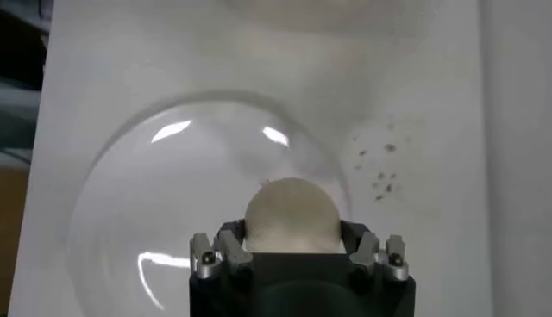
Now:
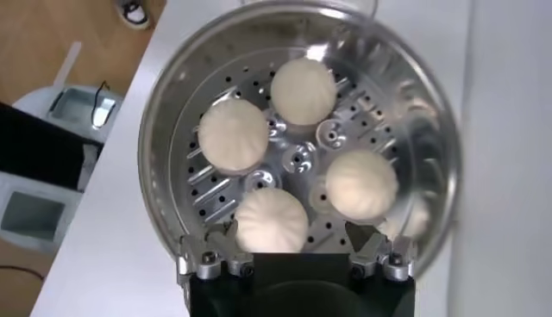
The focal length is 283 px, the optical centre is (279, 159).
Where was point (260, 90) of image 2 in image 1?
out of view
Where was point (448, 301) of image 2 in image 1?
[482, 44]
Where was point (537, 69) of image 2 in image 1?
out of view
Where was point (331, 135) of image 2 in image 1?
out of view
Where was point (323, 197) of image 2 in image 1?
out of view
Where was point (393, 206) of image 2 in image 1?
out of view
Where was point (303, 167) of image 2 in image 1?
out of view
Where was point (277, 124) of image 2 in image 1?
out of view
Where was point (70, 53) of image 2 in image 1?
out of view
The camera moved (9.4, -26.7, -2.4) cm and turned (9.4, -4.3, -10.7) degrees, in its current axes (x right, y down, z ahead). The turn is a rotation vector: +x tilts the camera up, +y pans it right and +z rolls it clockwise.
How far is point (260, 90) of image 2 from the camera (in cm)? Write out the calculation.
In image 1: out of view, so can't triangulate
Depth ≈ 33.8 cm
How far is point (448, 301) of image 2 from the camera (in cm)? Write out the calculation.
In image 1: (482, 44)
Lens distortion: small
Corrected for the turn = (482, 44) rotated by (-9.4, 4.3, 10.7) degrees = (521, 131)
Shift in y = 131 - 301 = -170 px
Pixels from centre = 131 - 159 = -28 px
Depth = (focal length × move down - pixels from centre × move ahead) / shift = (283 × (-26.7) - (-28) × (-2.4)) / (-170) = (-7556.1 - 67.2) / (-170) = -7623.3 / (-170) = 44.8 cm
